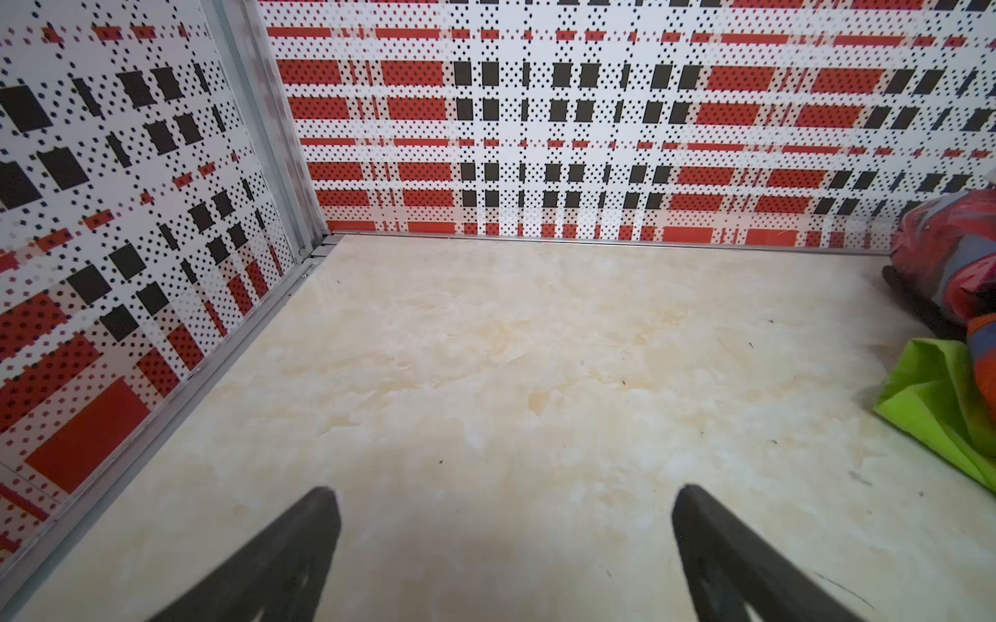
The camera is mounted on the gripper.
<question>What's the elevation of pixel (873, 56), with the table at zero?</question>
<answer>7.4 inches</answer>
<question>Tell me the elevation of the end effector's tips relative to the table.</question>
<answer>4.3 inches</answer>
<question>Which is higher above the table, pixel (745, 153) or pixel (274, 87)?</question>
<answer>Pixel (274, 87)</answer>
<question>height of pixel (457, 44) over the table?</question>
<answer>7.5 inches</answer>
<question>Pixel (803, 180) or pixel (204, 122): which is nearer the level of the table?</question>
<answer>Pixel (803, 180)</answer>
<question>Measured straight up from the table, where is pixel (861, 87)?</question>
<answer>6.3 inches</answer>
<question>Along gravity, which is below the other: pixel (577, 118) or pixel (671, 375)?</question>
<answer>Pixel (671, 375)</answer>
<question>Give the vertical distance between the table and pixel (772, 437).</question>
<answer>0.0 inches</answer>
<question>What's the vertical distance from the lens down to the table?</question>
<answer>8.2 inches</answer>
